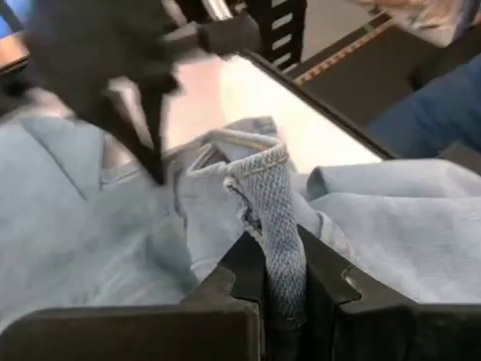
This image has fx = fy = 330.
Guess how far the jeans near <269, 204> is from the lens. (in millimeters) 82 millimeters.
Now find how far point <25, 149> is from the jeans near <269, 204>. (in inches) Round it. 12 inches.
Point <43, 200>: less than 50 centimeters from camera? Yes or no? Yes.
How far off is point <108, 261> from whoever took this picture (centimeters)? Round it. 25 centimeters.
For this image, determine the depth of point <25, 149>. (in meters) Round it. 0.31 meters.
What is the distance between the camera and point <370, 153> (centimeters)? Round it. 33 centimeters.
